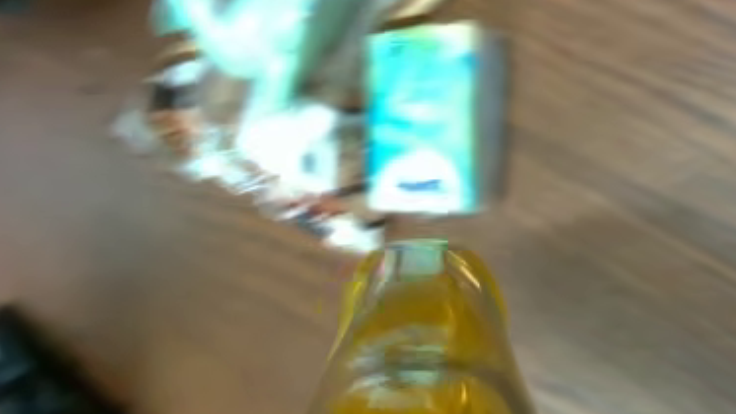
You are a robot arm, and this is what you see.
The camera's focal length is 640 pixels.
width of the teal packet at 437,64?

roughly 56 millimetres

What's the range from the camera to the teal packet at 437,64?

roughly 254 millimetres

